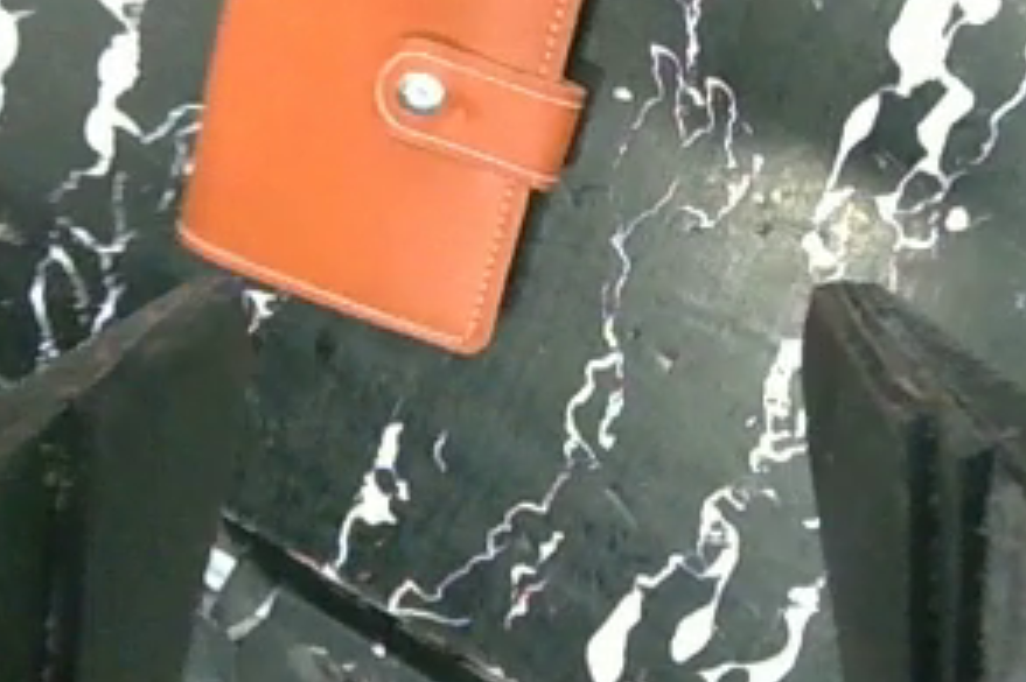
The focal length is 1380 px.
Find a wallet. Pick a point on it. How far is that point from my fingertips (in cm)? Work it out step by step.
Where the fingertips would meet: at (522, 304), depth ≈ 14.9 cm
Wallet: at (390, 99), depth ≈ 27.9 cm
Ahead = object depth − fingertip depth = 27.9 − 14.9 = 13.0 cm
Right of the fingertips ≈ -3.4 cm
Down from the fingertips ≈ -2.7 cm
Total distance = √(ahead² + right² + down²) = √(13.0² + (-3.4)² + (-2.7)²) = 13.7 cm
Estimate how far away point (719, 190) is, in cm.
28.6
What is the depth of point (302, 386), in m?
0.321
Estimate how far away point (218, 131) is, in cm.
29.6
